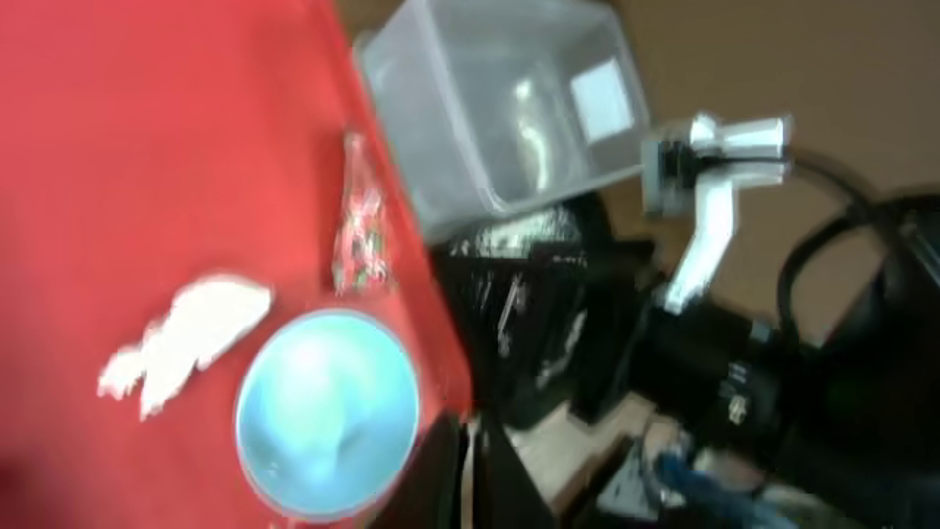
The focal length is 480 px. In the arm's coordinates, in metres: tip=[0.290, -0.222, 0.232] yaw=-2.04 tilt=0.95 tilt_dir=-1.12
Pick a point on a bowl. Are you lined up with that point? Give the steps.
Bowl: at (328, 406)
Spot straight below the gripper: (192, 399)
Offset right in the image ≈ 0.085 m
Offset up in the image ≈ -0.004 m
Image right, in the arm's axes = (cos(yaw), sin(yaw)) = (cos(-2.04), sin(-2.04)) = (-0.452, -0.892)
Image up, in the arm's axes = (-sin(yaw), cos(yaw)) = (0.892, -0.452)
Move = offset right × image right + offset up × image up = 0.085 × (-0.452, -0.892) + (-0.004) × (0.892, -0.452) = (-0.042, -0.074) m
New position = tip + move = (0.290, -0.222) + (-0.042, -0.074) = (0.248, -0.296) m
Distance to move = √((-0.042)² + (-0.074)²) = 0.085 m
Lined up (within 0.02 m)? 0.085 ≥ 0.02, so no
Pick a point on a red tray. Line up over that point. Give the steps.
Red tray: at (181, 102)
Spot straight below the gripper: (192, 399)
Offset right in the image ≈ -0.033 m
Offset up in the image ≈ 0.183 m
Image right, in the arm's axes = (cos(yaw), sin(yaw)) = (cos(-2.04), sin(-2.04)) = (-0.452, -0.892)
Image up, in the arm's axes = (-sin(yaw), cos(yaw)) = (0.892, -0.452)
Move = offset right × image right + offset up × image up = -0.033 × (-0.452, -0.892) + 0.183 × (0.892, -0.452) = (0.178, -0.053) m
New position = tip + move = (0.290, -0.222) + (0.178, -0.053) = (0.468, -0.275) m
Distance to move = √(0.178² + (-0.053)²) = 0.186 m
Already lined up (within 0.02 m)? 0.186 ≥ 0.02, so no
